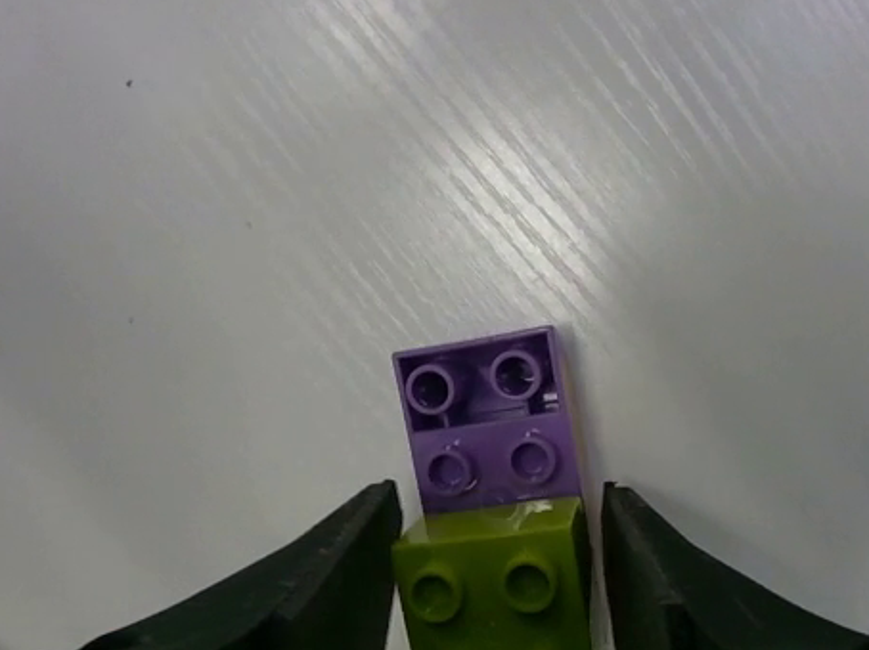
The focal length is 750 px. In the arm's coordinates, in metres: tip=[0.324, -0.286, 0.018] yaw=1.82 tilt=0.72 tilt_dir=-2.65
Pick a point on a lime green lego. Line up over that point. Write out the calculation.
Lime green lego: at (494, 580)
Spot straight below the gripper: (499, 507)
Error right in the picture ≈ 0.005 m
Error up in the picture ≈ -0.004 m
Picture right, in the arm's axes = (cos(yaw), sin(yaw)) = (cos(1.82), sin(1.82)) = (-0.247, 0.969)
Picture up, in the arm's axes = (-sin(yaw), cos(yaw)) = (-0.969, -0.247)
Move = error right × picture right + error up × picture up = 0.005 × (-0.247, 0.969) + (-0.004) × (-0.969, -0.247) = (0.003, 0.006) m
Goal = tip + move = (0.324, -0.286) + (0.003, 0.006) = (0.327, -0.280) m
Length of the move = √(0.003² + 0.006²) = 0.007 m
Lined up before the move (within 0.02 m)? 0.007 < 0.02, so yes
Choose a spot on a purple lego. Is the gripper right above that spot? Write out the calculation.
Purple lego: at (490, 431)
Spot straight below the gripper: (499, 507)
Error right in the picture ≈ 0.000 m
Error up in the picture ≈ 0.016 m
Picture right, in the arm's axes = (cos(yaw), sin(yaw)) = (cos(1.82), sin(1.82)) = (-0.247, 0.969)
Picture up, in the arm's axes = (-sin(yaw), cos(yaw)) = (-0.969, -0.247)
Move = error right × picture right + error up × picture up = 0.000 × (-0.247, 0.969) + 0.016 × (-0.969, -0.247) = (-0.016, -0.004) m
Goal = tip + move = (0.324, -0.286) + (-0.016, -0.004) = (0.308, -0.290) m
Length of the move = √((-0.016)² + (-0.004)²) = 0.016 m
Lined up (within 0.02 m)? 0.016 < 0.02, so yes
